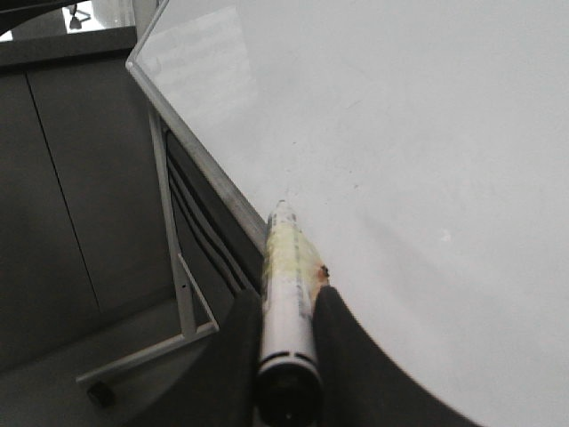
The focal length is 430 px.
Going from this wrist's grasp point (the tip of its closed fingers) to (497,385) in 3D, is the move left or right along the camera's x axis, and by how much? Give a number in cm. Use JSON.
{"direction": "right", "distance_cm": 10.8}

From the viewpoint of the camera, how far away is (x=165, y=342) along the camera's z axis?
120.0cm

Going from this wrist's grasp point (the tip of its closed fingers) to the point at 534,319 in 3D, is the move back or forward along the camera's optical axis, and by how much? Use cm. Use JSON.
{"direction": "forward", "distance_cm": 10.8}

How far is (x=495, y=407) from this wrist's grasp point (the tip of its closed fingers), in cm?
16.8

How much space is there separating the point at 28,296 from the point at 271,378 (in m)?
1.22

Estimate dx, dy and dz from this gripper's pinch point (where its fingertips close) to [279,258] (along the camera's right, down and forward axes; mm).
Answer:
(-3, -15, 20)

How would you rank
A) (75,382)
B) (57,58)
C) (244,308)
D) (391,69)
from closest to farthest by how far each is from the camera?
(244,308)
(391,69)
(57,58)
(75,382)

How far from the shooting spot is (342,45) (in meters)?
0.38

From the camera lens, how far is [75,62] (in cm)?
83.4

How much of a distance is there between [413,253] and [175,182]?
0.56 metres

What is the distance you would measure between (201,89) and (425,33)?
0.29 metres

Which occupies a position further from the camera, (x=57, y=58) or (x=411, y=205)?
(x=57, y=58)

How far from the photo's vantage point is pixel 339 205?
0.33 m

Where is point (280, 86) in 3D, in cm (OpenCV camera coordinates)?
(-0.7, -11.5, 42.6)

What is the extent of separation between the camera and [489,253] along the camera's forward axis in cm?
24.9

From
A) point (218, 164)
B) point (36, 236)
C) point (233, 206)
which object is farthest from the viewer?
point (36, 236)

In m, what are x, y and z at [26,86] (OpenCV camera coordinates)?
(-0.491, -0.220, 0.825)

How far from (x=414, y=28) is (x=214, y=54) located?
0.28 metres

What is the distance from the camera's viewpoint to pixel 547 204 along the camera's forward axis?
0.24m

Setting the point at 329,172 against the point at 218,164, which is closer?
the point at 329,172

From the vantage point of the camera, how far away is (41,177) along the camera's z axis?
0.93 metres

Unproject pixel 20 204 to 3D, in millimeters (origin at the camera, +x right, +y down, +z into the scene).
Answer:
(-576, 0, 945)

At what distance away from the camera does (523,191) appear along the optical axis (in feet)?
0.81

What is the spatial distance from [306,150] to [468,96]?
0.14m

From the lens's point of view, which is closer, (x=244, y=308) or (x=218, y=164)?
(x=244, y=308)

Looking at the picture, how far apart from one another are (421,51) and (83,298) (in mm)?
1138

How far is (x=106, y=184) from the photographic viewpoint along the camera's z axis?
1.01 meters
